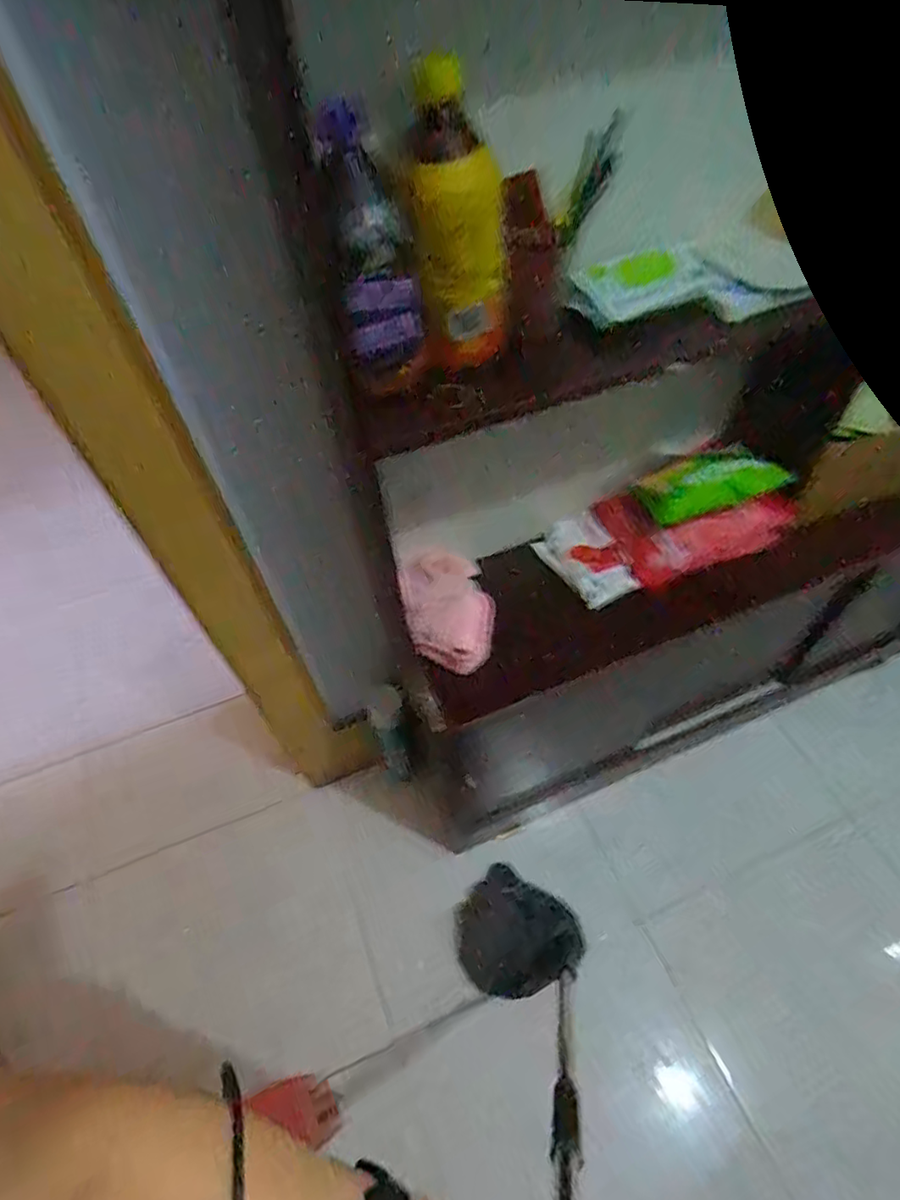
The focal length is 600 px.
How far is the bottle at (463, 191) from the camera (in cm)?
49.4
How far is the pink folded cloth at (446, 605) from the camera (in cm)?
82.4
